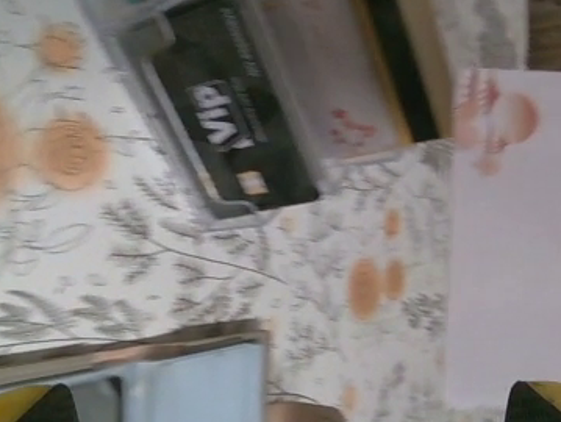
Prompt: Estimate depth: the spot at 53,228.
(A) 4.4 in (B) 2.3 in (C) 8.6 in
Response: C

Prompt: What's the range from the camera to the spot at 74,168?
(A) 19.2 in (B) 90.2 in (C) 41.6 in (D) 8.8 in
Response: D

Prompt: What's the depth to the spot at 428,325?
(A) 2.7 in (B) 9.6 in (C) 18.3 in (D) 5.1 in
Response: C

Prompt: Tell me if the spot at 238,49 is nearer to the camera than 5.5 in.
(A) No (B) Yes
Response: A

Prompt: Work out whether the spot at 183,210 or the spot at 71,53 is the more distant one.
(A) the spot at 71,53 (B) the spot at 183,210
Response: B

